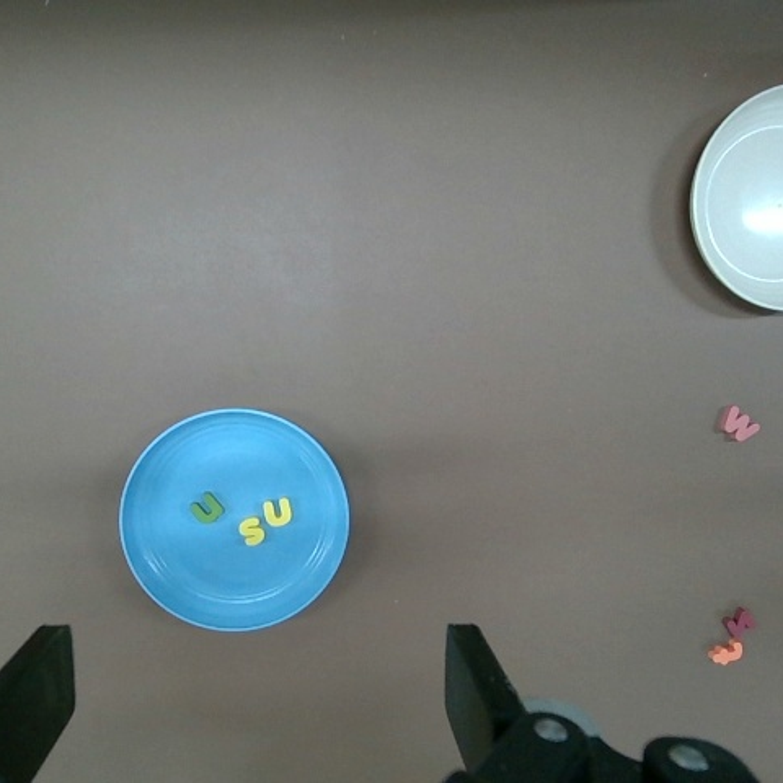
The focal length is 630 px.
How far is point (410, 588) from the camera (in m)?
0.59
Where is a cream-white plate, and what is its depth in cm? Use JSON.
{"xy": [721, 245], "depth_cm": 57.2}
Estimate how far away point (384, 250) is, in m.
0.56
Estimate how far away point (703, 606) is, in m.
0.61
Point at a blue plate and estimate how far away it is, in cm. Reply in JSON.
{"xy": [235, 592], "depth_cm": 57.3}
